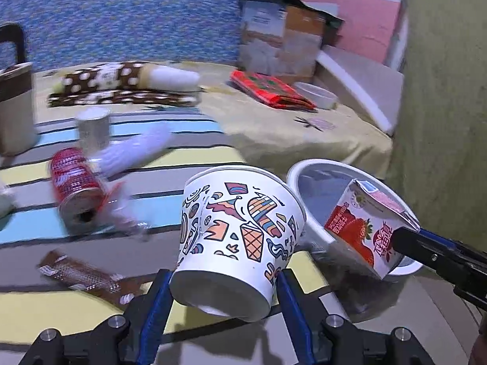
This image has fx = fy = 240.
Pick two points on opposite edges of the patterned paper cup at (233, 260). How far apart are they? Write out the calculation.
Actual span ≈ 8.5 cm
Opposite edges: (222, 316), (252, 167)
Span in pixels = √((252 − 222)² + (316 − 167)²) = 152 px
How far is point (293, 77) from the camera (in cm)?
118.8
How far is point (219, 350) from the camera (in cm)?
15.0
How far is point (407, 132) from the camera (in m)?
0.811
